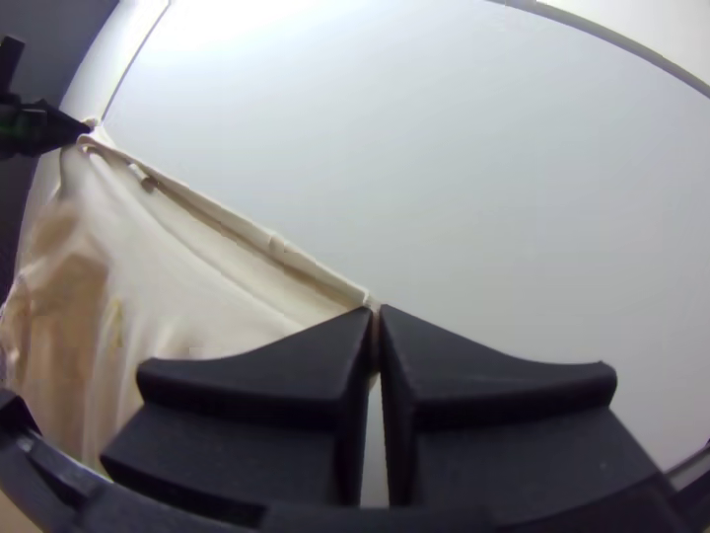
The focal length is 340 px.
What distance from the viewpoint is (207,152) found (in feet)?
1.366

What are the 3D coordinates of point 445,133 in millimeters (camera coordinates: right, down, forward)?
(97, -143, 338)

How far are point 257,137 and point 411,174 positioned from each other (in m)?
0.204

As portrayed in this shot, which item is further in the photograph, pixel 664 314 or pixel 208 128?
pixel 208 128

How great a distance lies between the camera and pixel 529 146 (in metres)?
0.311

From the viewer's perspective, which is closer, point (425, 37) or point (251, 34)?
point (425, 37)

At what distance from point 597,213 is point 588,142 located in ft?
0.276

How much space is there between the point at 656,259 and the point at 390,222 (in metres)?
0.309

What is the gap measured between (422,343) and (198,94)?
525 millimetres

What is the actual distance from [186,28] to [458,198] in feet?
1.911

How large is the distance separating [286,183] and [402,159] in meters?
0.137

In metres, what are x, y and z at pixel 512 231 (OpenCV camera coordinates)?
(0.156, -0.032, 0.311)

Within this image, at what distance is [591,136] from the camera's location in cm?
29.4

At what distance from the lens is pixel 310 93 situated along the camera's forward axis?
0.385m

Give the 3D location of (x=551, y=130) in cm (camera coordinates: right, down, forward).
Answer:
(21.7, -14.5, 30.6)

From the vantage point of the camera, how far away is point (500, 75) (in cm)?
32.5

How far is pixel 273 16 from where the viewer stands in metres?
0.417

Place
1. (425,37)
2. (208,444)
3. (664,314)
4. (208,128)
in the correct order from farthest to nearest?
(208,128)
(425,37)
(664,314)
(208,444)

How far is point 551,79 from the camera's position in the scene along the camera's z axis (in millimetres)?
309

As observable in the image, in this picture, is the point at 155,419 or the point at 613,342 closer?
the point at 155,419

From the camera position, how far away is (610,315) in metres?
0.277

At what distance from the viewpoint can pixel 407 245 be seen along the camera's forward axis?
34.0cm

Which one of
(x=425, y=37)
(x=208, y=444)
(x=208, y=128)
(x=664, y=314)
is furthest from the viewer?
(x=208, y=128)
